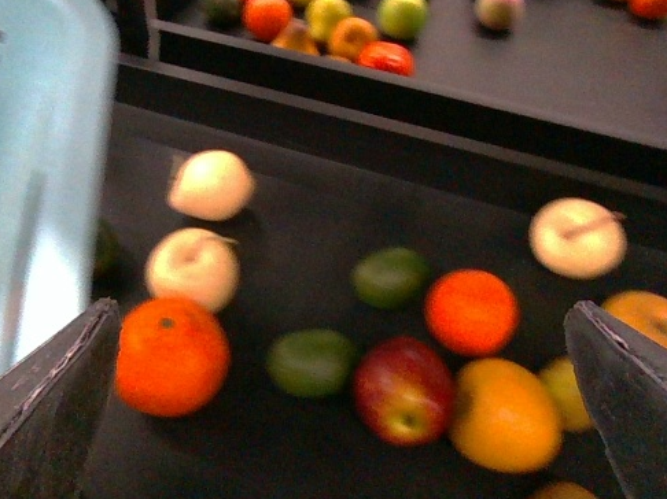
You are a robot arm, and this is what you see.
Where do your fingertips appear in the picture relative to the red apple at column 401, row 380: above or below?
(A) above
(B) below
(A)
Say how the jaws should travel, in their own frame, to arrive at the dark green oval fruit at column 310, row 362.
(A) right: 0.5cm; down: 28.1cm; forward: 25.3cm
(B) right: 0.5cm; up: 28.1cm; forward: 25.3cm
(A)
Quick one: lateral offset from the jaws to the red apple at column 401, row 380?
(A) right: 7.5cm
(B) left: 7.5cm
(A)
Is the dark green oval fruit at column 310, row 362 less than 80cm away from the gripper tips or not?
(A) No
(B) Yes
(B)
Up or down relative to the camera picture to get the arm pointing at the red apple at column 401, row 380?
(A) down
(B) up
(A)
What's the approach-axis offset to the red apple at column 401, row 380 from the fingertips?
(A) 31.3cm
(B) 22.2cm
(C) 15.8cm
(B)
